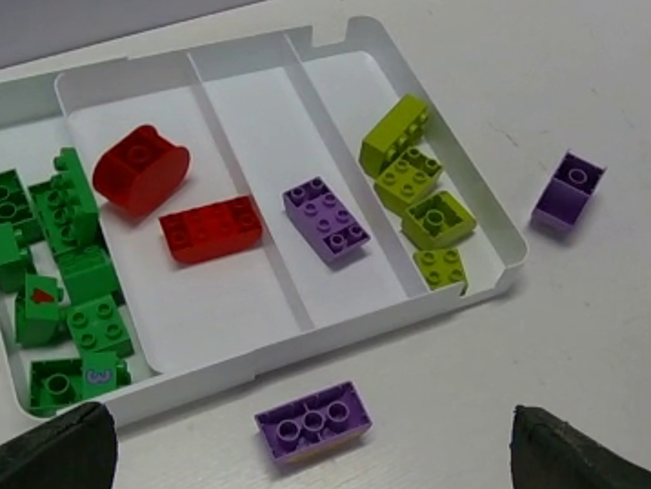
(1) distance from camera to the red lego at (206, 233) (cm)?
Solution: I'd estimate 47.9 cm.
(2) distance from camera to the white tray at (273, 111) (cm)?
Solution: I'd estimate 56.6 cm.
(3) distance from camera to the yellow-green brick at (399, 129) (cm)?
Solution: I'd estimate 52.9 cm.
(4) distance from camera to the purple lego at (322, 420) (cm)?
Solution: I'd estimate 42.8 cm.
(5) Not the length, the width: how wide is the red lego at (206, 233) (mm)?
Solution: That'd be about 35 mm.
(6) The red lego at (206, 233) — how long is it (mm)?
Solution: It comes to about 63 mm.
